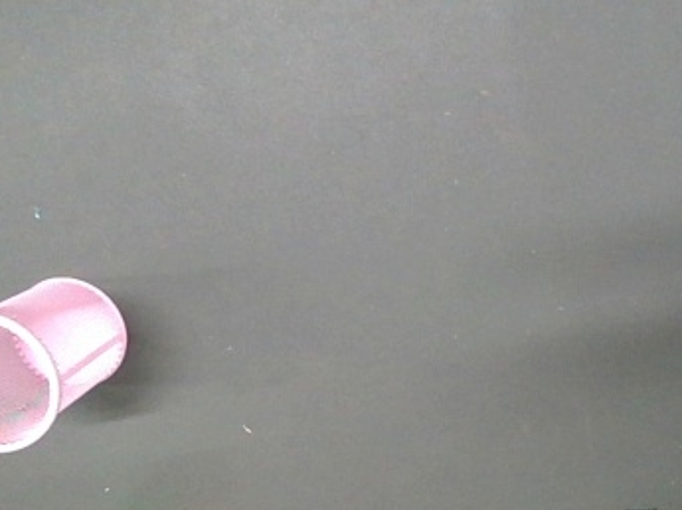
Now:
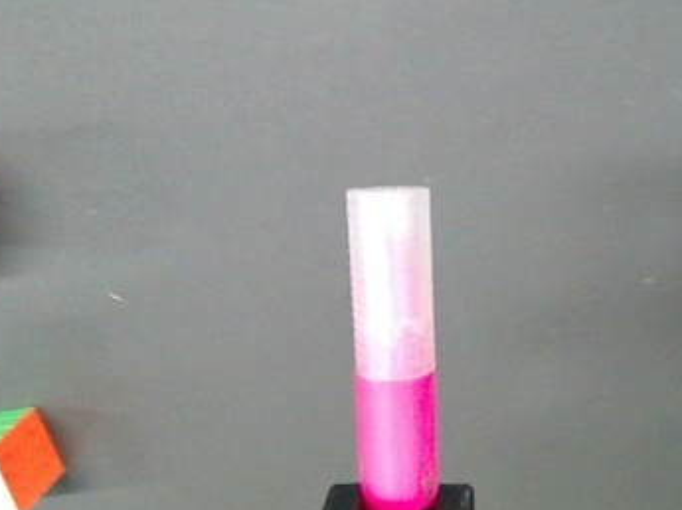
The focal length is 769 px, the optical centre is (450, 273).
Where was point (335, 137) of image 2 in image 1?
[472, 271]
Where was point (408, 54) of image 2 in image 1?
[544, 193]
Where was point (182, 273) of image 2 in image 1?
[317, 405]
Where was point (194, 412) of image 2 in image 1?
out of view
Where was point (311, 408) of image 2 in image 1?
out of view
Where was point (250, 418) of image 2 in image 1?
out of view
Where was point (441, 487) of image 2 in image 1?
on the gripper
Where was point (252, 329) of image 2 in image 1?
[383, 456]
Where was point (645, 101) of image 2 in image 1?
out of view
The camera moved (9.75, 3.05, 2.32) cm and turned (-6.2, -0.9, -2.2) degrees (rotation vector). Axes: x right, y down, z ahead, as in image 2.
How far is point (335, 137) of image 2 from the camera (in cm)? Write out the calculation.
Match in image 1: (472, 271)
Lens distortion: small
Corrected for the turn = (472, 271) rotated by (6.2, 0.9, 2.2) degrees = (486, 189)
Parallax in x = 486 - 335 = 151 px
Pixels from centre = 486 - 450 = 36 px
Depth = (focal length · move right - pixels from centre · move ahead) / parallax = (769 · 9.75 - 36 · 2.32) / 151 = (7497.75 - 83.52) / 151 = 7414.23 / 151 = 49.1 cm
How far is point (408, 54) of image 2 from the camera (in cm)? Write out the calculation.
Match in image 1: (544, 193)
Lens distortion: small
Corrected for the turn = (544, 193) rotated by (6.2, 0.9, 2.2) degrees = (563, 111)
Parallax in x = 563 - 408 = 155 px
Pixels from centre = 563 - 450 = 113 px
Depth = (focal length · move right - pixels from centre · move ahead) / parallax = (769 · 9.75 - 113 · 2.32) / 155 = (7497.75 - 262.16) / 155 = 7235.59 / 155 = 46.7 cm
